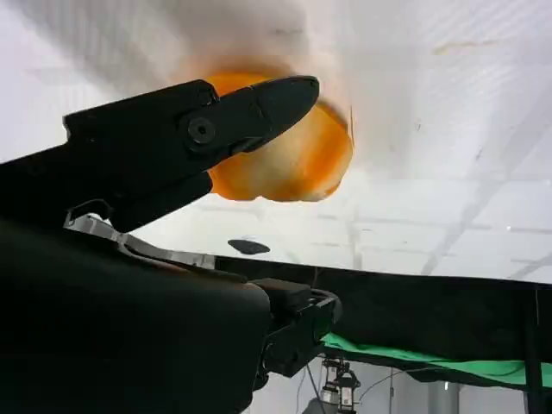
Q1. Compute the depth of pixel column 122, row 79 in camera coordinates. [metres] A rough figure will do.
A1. 0.17 metres

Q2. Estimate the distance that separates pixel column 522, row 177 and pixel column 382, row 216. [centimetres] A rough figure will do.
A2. 11 centimetres

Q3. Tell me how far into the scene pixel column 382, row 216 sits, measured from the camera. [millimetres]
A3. 291 millimetres

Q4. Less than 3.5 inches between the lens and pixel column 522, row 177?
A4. no

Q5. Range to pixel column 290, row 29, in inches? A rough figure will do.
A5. 5 inches

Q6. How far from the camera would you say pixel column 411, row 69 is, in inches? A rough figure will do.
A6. 5 inches

